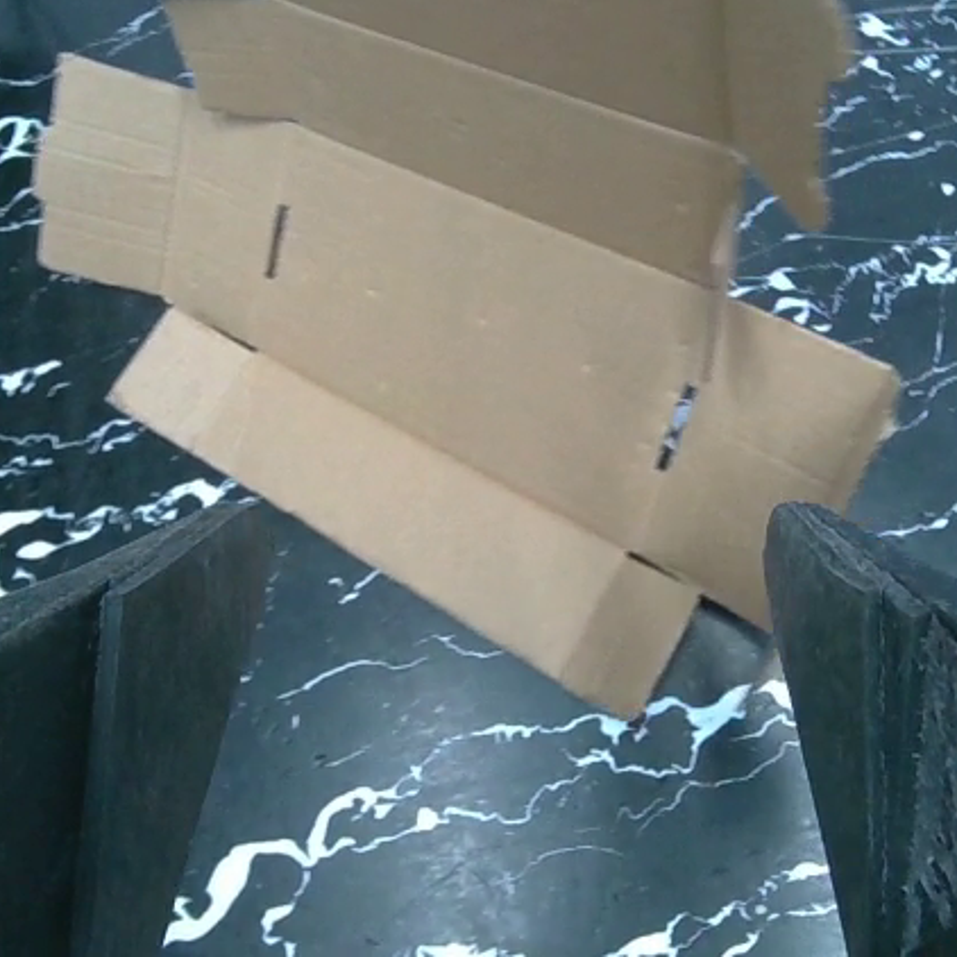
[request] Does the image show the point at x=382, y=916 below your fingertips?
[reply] yes
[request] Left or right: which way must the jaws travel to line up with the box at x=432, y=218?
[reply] left
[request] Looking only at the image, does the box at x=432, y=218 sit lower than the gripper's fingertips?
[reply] no
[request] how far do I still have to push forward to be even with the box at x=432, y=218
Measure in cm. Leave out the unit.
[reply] 15
